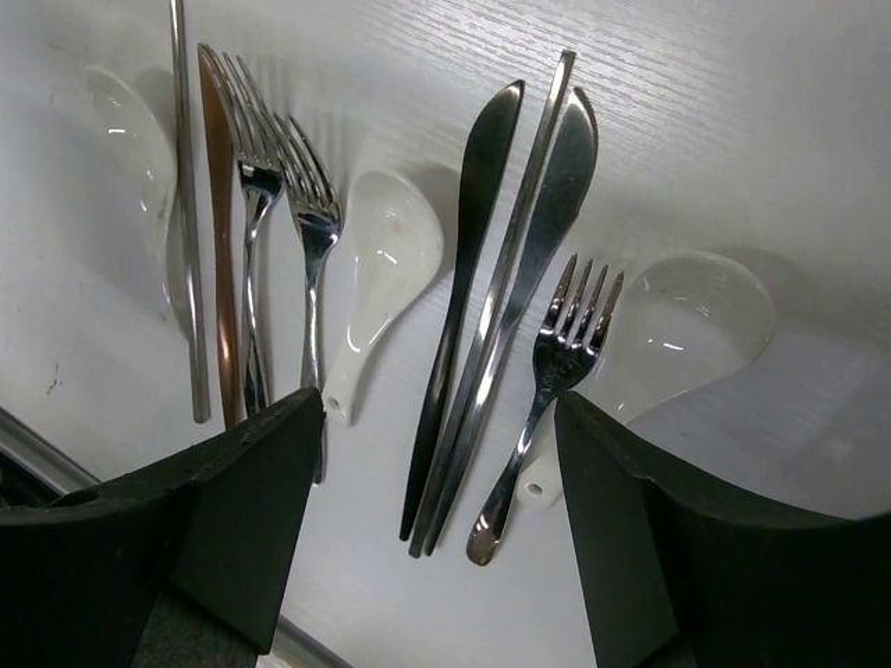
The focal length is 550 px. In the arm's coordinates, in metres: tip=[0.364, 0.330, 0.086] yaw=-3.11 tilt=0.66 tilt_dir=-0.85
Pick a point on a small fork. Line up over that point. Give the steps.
Small fork: at (557, 362)
Where the gripper would land: (520, 323)
Error right in the picture ≈ 0.015 m
Error up in the picture ≈ -0.013 m
Picture right, in the arm's axes = (cos(yaw), sin(yaw)) = (cos(-3.11), sin(-3.11)) = (-1.000, -0.032)
Picture up, in the arm's axes = (-sin(yaw), cos(yaw)) = (0.032, -1.000)
Move = error right × picture right + error up × picture up = 0.015 × (-1.000, -0.032) + (-0.013) × (0.032, -1.000) = (-0.015, 0.013) m
Goal = tip + move = (0.364, 0.330) + (-0.015, 0.013) = (0.349, 0.343) m
Distance to move = √((-0.015)² + 0.013²) = 0.01985 m
Lined up before moving (within 0.02 m)? 0.01985 < 0.02, so yes
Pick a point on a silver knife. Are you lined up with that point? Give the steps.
Silver knife: at (550, 209)
Where the gripper would land: (520, 323)
Error right in the picture ≈ 0.008 m
Error up in the picture ≈ 0.043 m
Picture right, in the arm's axes = (cos(yaw), sin(yaw)) = (cos(-3.11), sin(-3.11)) = (-1.000, -0.032)
Picture up, in the arm's axes = (-sin(yaw), cos(yaw)) = (0.032, -1.000)
Move = error right × picture right + error up × picture up = 0.008 × (-1.000, -0.032) + 0.043 × (0.032, -1.000) = (-0.007, -0.043) m
Goal = tip + move = (0.364, 0.330) + (-0.007, -0.043) = (0.357, 0.287) m
Distance to move = √((-0.007)² + (-0.043)²) = 0.044 m
Lined up (within 0.02 m)? 0.044 ≥ 0.02, so no
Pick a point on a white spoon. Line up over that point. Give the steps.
White spoon: at (682, 327)
Where the gripper would land: (520, 323)
Error right in the picture ≈ 0.055 m
Error up in the picture ≈ 0.007 m
Picture right, in the arm's axes = (cos(yaw), sin(yaw)) = (cos(-3.11), sin(-3.11)) = (-1.000, -0.032)
Picture up, in the arm's axes = (-sin(yaw), cos(yaw)) = (0.032, -1.000)
Move = error right × picture right + error up × picture up = 0.055 × (-1.000, -0.032) + 0.007 × (0.032, -1.000) = (-0.055, -0.009) m
Goal = tip + move = (0.364, 0.330) + (-0.055, -0.009) = (0.309, 0.321) m
Distance to move = √((-0.055)² + (-0.009)²) = 0.056 m
Lined up before moving (within 0.02 m)? 0.056 ≥ 0.02, so no
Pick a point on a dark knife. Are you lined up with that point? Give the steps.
Dark knife: at (467, 279)
Where the gripper would land: (520, 323)
Error right in the picture ≈ -0.023 m
Error up in the picture ≈ 0.014 m
Picture right, in the arm's axes = (cos(yaw), sin(yaw)) = (cos(-3.11), sin(-3.11)) = (-1.000, -0.032)
Picture up, in the arm's axes = (-sin(yaw), cos(yaw)) = (0.032, -1.000)
Move = error right × picture right + error up × picture up = -0.023 × (-1.000, -0.032) + 0.014 × (0.032, -1.000) = (0.023, -0.013) m
Goal = tip + move = (0.364, 0.330) + (0.023, -0.013) = (0.387, 0.317) m
Distance to move = √(0.023² + (-0.013)²) = 0.026 m
Lined up (within 0.02 m)? 0.026 ≥ 0.02, so no
